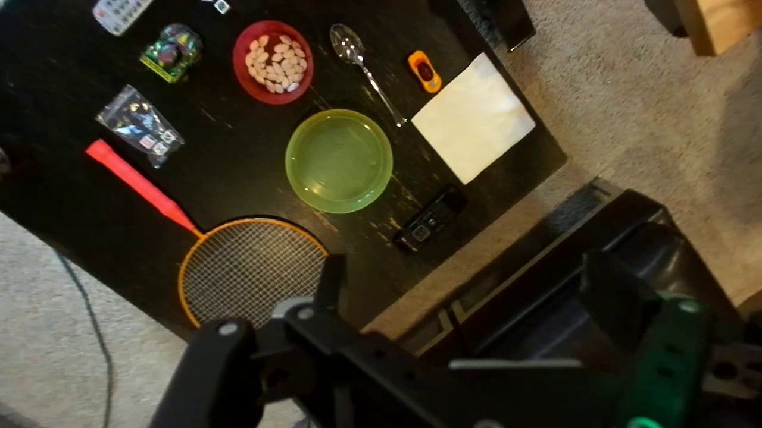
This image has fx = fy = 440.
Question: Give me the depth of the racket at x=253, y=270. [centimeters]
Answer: 83.8 cm

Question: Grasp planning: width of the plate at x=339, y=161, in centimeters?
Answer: 19.0 cm

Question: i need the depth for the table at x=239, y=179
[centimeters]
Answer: 77.3 cm

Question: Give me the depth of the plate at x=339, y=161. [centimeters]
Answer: 77.9 cm

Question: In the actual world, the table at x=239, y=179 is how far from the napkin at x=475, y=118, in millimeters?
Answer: 432 mm

